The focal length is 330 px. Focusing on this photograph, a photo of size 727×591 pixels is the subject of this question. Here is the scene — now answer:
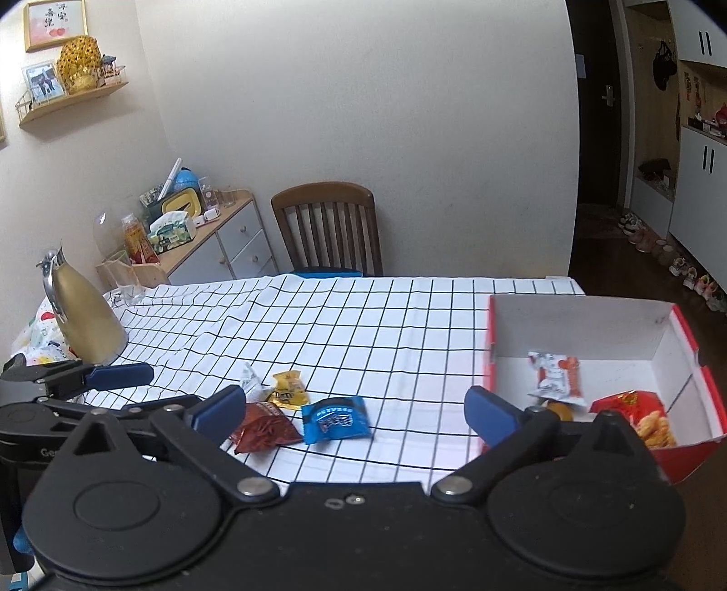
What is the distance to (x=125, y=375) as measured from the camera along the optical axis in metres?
0.224

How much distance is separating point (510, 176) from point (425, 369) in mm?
933

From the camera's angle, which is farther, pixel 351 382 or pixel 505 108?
pixel 505 108

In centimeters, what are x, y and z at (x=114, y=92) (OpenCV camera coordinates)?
(-92.3, -82.6, 83.4)

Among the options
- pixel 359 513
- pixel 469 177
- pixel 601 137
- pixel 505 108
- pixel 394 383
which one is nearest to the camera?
pixel 359 513

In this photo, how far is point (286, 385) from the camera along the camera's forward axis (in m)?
0.428

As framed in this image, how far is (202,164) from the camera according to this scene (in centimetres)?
123.9

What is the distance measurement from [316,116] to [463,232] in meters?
0.694

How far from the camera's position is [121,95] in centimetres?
87.5

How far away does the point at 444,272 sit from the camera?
134.9cm

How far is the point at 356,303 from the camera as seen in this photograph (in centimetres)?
60.6

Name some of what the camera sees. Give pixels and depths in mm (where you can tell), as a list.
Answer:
- checked table (386, 318): 556 mm
- crinkled red-brown packet (263, 428): 370 mm
- open red box (682, 459)
- blue packet (335, 419): 377 mm

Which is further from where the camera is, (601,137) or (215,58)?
(601,137)

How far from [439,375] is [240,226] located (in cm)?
102.8

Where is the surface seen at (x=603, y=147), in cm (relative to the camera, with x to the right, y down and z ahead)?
(204.6, -133.8, 201.1)

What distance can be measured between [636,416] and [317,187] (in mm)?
1170

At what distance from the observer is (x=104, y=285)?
34.42 inches

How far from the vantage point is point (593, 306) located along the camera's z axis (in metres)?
0.348
